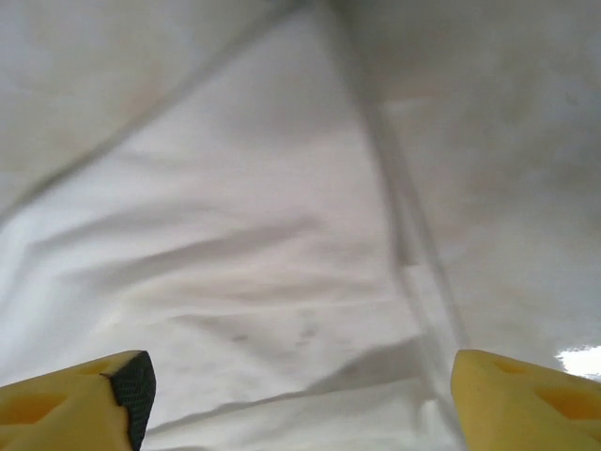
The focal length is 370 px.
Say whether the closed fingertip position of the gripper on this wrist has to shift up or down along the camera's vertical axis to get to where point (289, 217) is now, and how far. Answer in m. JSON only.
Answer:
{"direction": "up", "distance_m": 0.041}

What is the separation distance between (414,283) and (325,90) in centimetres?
8.3

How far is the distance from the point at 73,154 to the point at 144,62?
73 mm

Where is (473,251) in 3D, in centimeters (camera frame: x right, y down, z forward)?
(6.3, 0.8, 13.4)

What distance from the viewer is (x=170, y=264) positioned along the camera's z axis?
0.195m

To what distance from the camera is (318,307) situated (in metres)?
0.164

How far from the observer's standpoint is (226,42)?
0.515ft

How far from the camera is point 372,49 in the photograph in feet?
0.440

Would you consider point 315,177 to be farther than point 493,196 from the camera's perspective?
Yes

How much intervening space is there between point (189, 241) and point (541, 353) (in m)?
0.158

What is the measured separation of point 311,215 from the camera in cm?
15.7

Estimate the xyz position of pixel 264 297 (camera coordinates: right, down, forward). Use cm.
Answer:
(-1.7, 3.2, 17.5)

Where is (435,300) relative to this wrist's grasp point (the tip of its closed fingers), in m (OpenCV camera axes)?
(0.052, -0.008, 0.050)

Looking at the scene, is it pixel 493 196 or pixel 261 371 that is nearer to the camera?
pixel 493 196

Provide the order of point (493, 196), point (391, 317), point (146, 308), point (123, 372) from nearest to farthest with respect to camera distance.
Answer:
point (123, 372), point (493, 196), point (391, 317), point (146, 308)

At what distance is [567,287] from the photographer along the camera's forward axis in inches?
4.89

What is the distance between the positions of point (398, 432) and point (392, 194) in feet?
0.342

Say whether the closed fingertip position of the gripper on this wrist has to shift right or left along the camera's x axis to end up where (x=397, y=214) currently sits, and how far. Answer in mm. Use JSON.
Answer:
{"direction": "right", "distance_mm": 37}

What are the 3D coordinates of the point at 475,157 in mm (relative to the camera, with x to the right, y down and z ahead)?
(61, -25, 128)

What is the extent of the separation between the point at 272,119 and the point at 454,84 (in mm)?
71

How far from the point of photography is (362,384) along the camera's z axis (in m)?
0.163

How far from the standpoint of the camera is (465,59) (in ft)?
0.404

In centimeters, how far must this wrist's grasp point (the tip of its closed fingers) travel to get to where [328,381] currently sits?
8.5

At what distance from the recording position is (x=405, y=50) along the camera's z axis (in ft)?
0.426

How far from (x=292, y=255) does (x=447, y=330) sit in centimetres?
7.0

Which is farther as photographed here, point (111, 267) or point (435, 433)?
point (111, 267)

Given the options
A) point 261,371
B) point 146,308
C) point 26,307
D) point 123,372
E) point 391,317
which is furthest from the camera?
point 26,307
